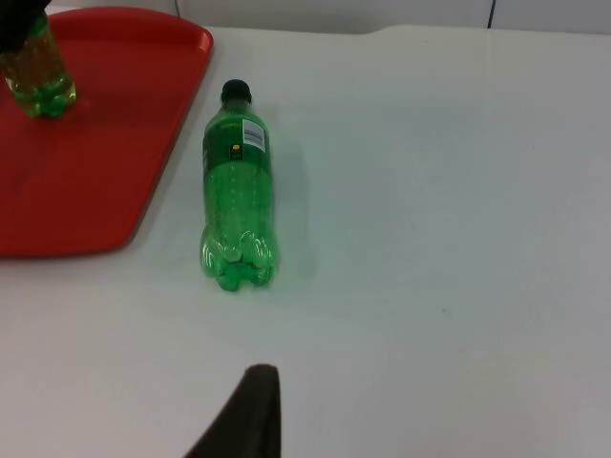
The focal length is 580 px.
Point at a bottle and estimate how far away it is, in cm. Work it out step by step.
Position in the image: (239, 250)
Endpoints: (204, 185), (272, 185)
Apparent size = 272 - 204 = 68 px
Real size: about 5.7 cm
Distance = focal length * real size / apparent size = 580 * 5.7 / 68 = 48.6 cm
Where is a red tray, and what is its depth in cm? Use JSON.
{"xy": [79, 174], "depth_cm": 57.3}
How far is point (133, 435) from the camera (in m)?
0.401
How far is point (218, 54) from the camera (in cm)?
70.3
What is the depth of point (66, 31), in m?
0.728
